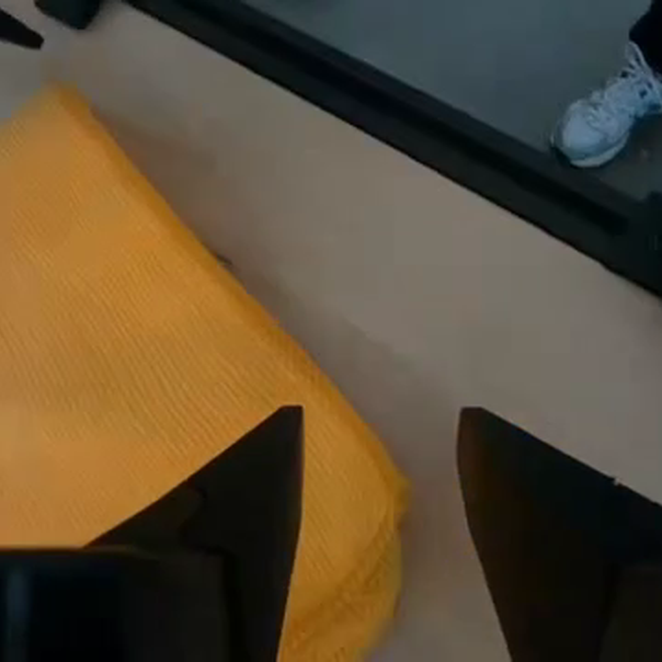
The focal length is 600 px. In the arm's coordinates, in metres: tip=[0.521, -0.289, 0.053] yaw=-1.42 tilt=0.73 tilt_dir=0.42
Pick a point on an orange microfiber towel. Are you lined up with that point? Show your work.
Orange microfiber towel: at (22, 357)
Where the gripper would land if lowered vertically: (421, 471)
Gap right in the picture ≈ -0.111 m
Gap up in the picture ≈ 0.033 m
Picture right, in the arm's axes = (cos(yaw), sin(yaw)) = (cos(-1.42), sin(-1.42)) = (0.150, -0.989)
Picture up, in the arm's axes = (-sin(yaw), cos(yaw)) = (0.989, 0.150)
Move = gap right · picture right + gap up · picture up = -0.111 · (0.150, -0.989) + 0.033 · (0.989, 0.150) = (0.016, 0.115) m
Target = tip + move = (0.521, -0.289) + (0.016, 0.115) = (0.537, -0.174) m
Length of the move = √(0.016² + 0.115²) = 0.116 m
Lined up (within 0.02 m)? 0.116 ≥ 0.02, so no
